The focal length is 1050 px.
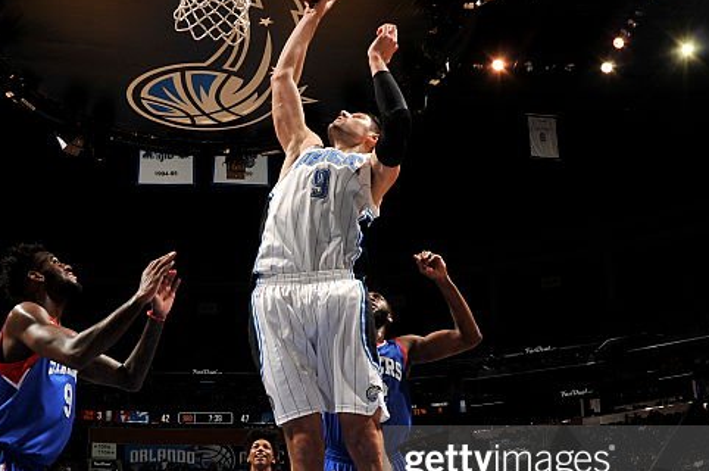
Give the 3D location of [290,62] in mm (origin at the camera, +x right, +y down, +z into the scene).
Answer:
(-235, -617, 3834)

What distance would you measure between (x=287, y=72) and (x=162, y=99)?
202 inches

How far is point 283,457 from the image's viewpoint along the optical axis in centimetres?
2607

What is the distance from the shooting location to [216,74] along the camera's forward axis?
27.6 feet

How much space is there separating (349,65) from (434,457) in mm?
17509

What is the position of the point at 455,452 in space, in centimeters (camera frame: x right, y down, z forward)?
(240, 523, 2545)

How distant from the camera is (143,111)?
8.79 m

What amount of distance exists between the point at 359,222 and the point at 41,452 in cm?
143

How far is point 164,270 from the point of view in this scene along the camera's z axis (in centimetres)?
332

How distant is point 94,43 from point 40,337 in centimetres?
536

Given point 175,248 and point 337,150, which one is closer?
point 337,150

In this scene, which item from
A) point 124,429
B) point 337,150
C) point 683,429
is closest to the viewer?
point 337,150

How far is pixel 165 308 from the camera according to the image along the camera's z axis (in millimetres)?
3328

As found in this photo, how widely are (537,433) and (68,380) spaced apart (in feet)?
74.3

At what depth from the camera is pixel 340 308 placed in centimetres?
341

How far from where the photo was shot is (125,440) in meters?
28.6

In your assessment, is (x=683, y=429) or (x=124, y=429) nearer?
(x=683, y=429)

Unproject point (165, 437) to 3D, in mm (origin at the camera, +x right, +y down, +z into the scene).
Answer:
(-5284, 5656, 28833)

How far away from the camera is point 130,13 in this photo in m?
8.44

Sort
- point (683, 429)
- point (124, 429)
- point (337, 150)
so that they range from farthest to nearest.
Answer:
point (124, 429)
point (683, 429)
point (337, 150)

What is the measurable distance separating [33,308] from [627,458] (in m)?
22.0

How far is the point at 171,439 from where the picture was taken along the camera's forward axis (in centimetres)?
2883
